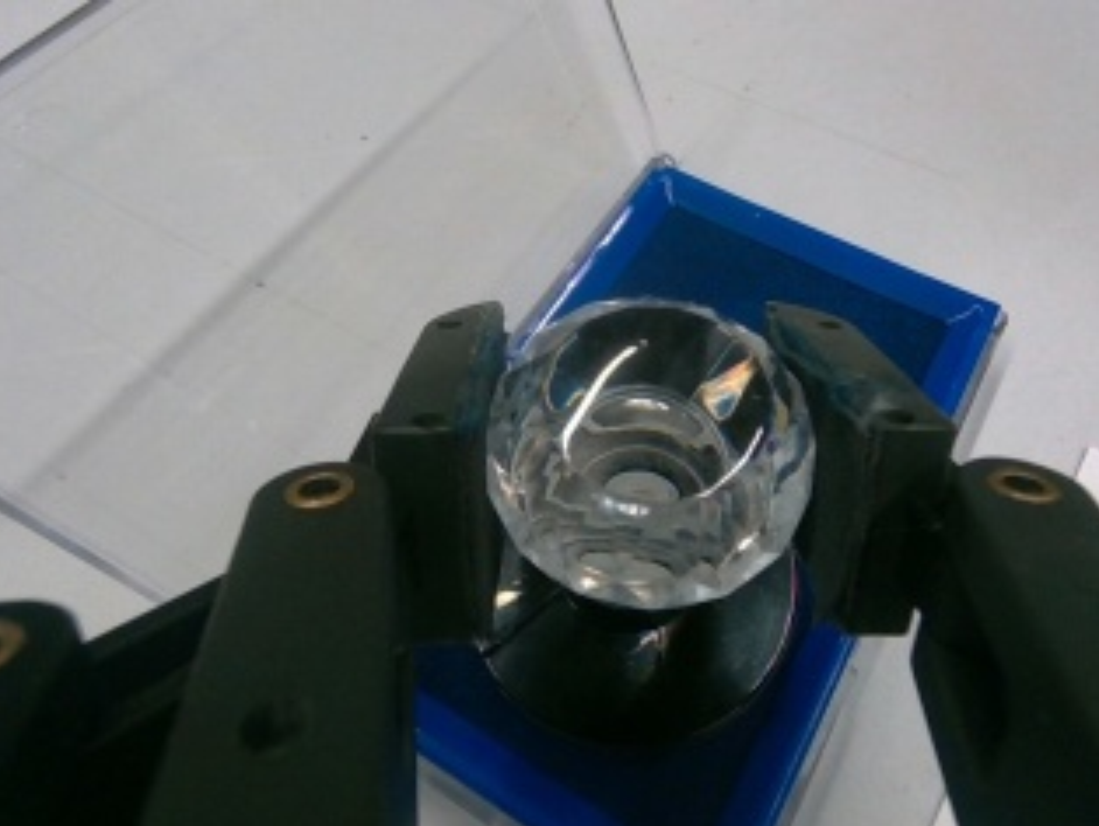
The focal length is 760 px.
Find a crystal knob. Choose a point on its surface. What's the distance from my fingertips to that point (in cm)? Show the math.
Where the fingertips would meet: pixel (629, 388), depth: about 10.8 cm
Crystal knob: pixel (649, 432), depth: about 9.3 cm
Ahead = object depth - fingertip depth = 9.3 - 10.8 = -1.5 cm
Right of the fingertips: about 0.2 cm
Down from the fingertips: about 0.6 cm
Straight-line distance = sqrt(ahead^2 + right^2 + down^2) = sqrt((-1.5)^2 + 0.2^2 + 0.6^2) = 1.6 cm
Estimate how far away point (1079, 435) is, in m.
0.163
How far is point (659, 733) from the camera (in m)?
0.108
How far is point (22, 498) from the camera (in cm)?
15.8
